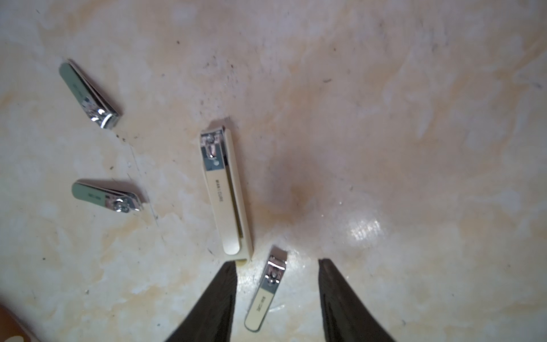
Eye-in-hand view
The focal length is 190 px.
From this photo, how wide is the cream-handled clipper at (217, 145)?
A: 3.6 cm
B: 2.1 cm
B
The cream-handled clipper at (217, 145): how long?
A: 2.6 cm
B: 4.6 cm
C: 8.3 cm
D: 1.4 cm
C
